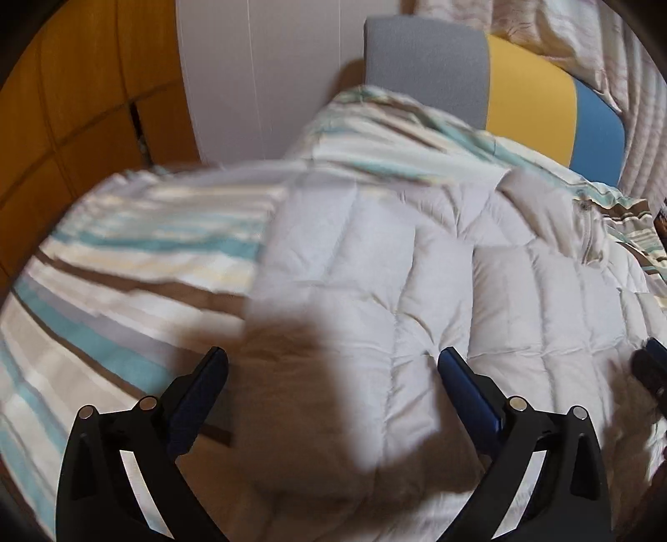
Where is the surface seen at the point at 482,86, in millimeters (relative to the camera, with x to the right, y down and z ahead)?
(440, -570, 504)

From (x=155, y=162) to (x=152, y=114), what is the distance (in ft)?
0.80

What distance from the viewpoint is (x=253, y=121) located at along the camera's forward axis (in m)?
1.03

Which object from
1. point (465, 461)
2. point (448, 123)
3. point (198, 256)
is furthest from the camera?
point (448, 123)

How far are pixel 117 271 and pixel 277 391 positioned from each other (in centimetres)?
20.8

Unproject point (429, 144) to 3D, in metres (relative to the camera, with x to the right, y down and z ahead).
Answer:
(0.190, -0.268, 0.437)

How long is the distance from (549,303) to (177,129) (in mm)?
1473

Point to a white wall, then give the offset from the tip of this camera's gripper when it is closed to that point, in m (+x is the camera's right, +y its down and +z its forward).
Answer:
[259, 75], offset (-0.332, -0.946, 0.718)

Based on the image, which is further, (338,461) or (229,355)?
(229,355)

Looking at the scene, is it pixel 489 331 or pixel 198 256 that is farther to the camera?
pixel 198 256

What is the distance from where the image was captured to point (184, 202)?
0.815 feet

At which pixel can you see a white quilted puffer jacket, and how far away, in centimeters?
[417, 271], 14.1 centimeters

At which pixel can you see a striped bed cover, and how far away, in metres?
[124,271], 0.186 metres

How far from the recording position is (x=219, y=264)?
0.615 feet

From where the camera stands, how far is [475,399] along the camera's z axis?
76mm

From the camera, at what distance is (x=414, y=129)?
464mm

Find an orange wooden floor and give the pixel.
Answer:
[62, 104]

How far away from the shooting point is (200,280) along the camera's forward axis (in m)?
0.18

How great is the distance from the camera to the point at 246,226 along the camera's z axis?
21.4 centimetres

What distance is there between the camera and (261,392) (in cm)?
11.5

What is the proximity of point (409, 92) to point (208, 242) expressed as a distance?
2.325 ft
